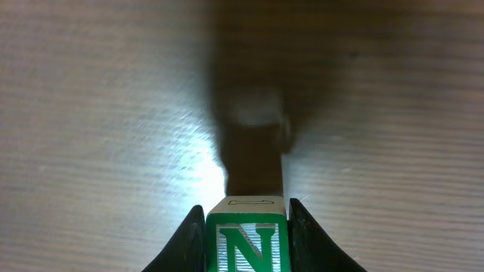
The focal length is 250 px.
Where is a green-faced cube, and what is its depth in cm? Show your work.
Pixel: (246, 220)
Edges: (208, 234), (286, 234)
Size in pixels = 286 − 208 = 78 px
True size ≈ 2.5 cm
Depth = focal length × true size / size in pixels = 250 × 2.5 / 78 = 8.0 cm
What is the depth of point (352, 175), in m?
0.116
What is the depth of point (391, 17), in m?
0.090
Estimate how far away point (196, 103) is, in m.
0.107
